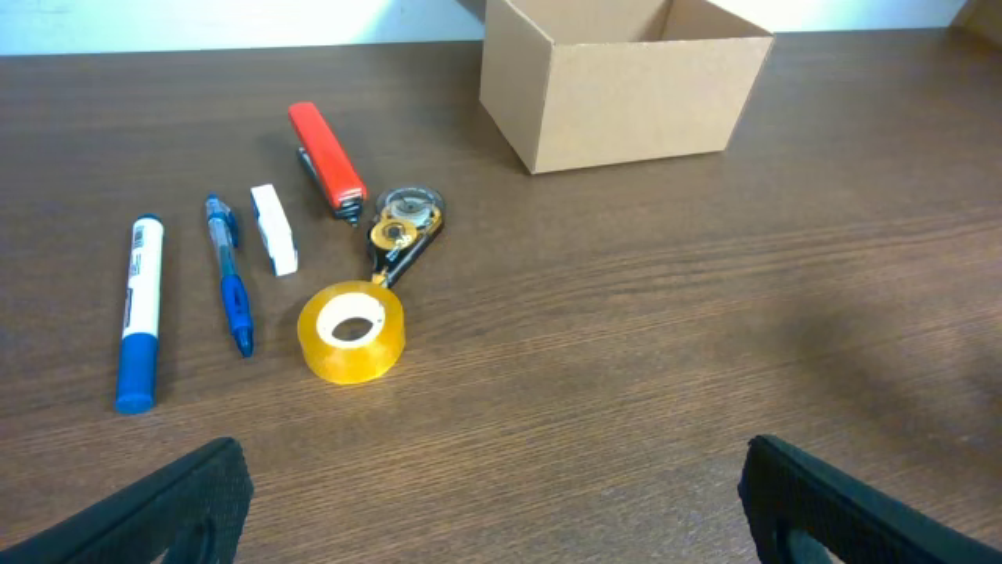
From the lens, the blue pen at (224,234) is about 31.2 centimeters away.
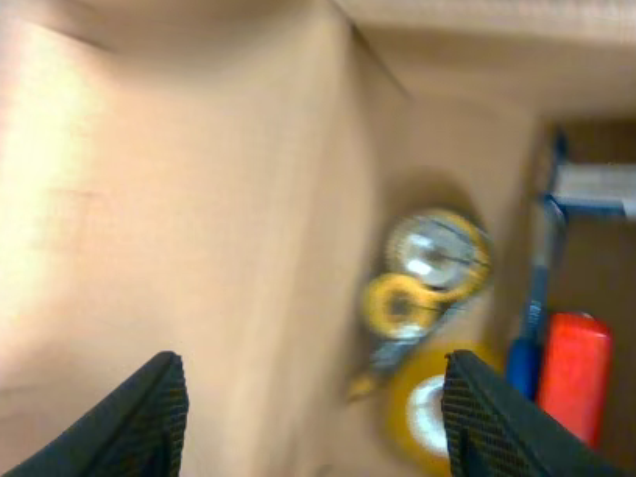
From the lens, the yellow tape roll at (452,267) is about 22.7 centimeters away.
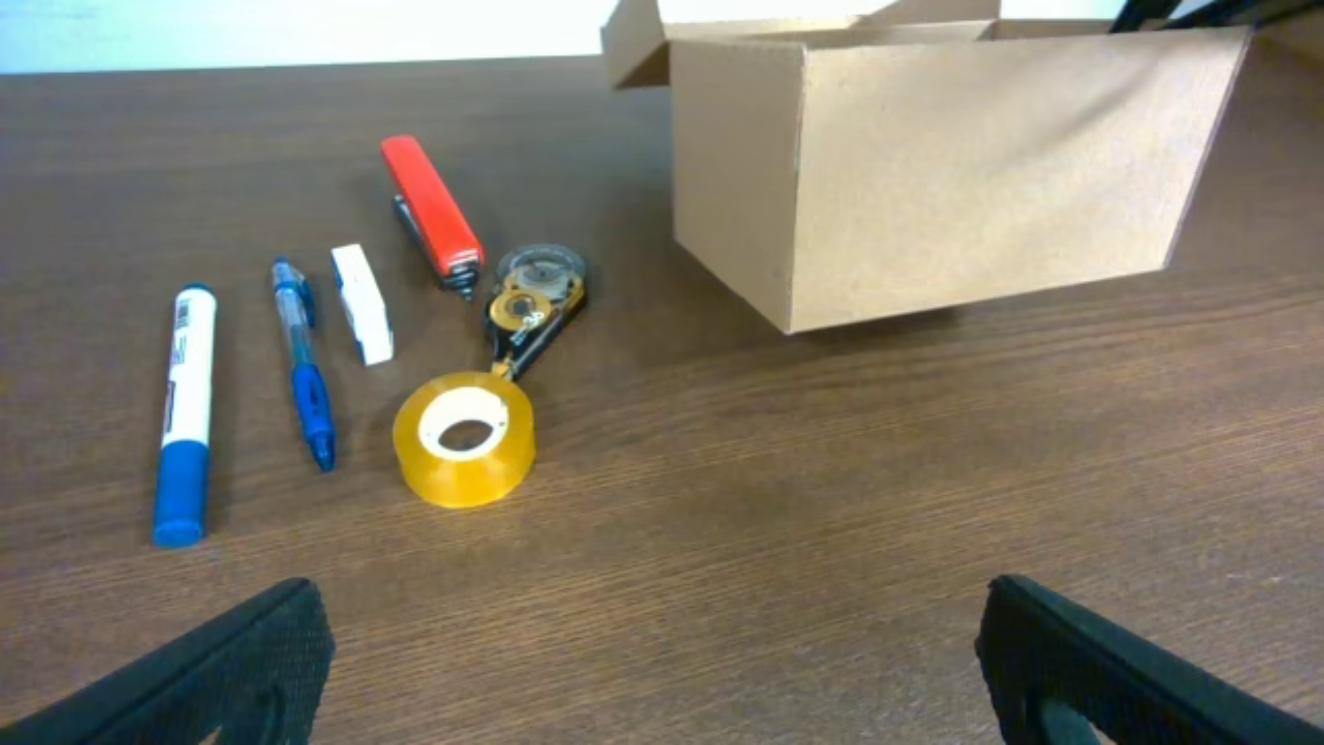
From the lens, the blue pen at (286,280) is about 32.5 centimeters away.
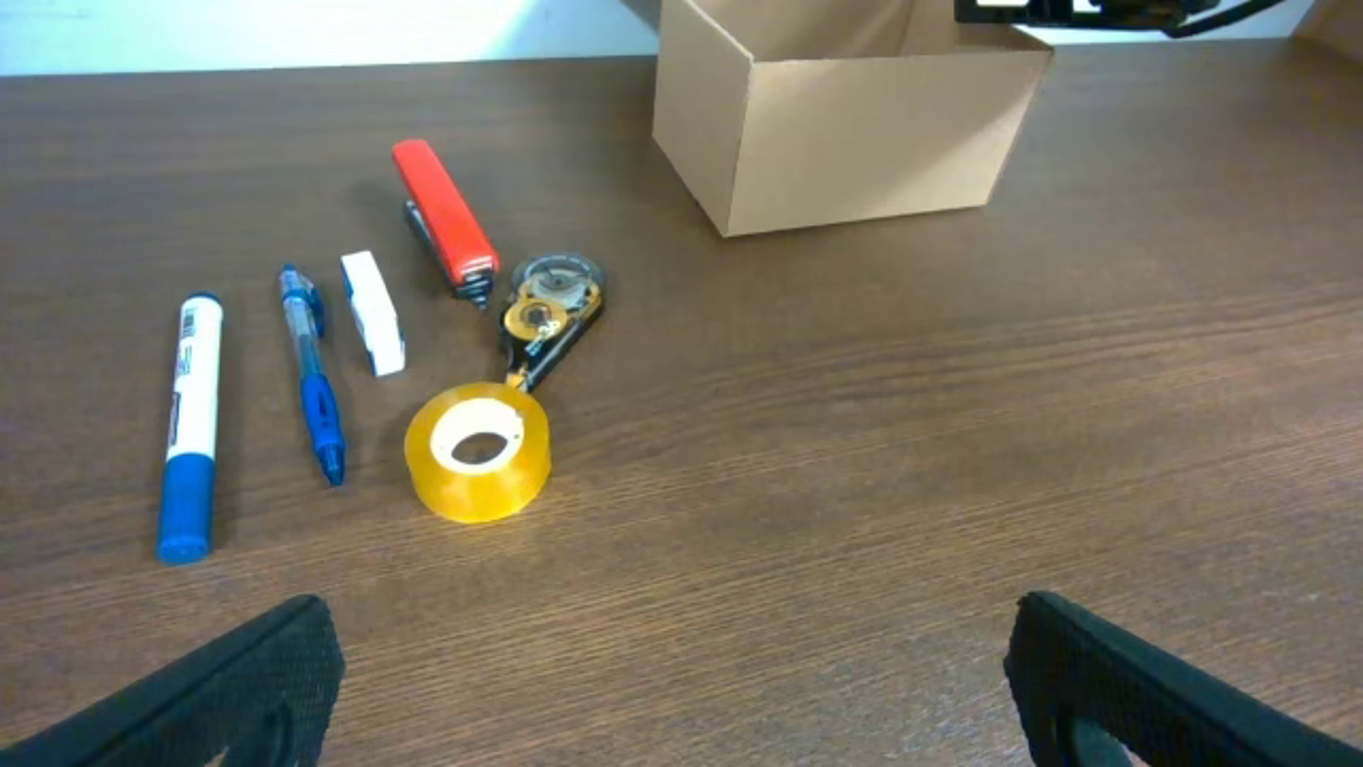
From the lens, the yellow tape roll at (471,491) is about 25.0 centimeters away.
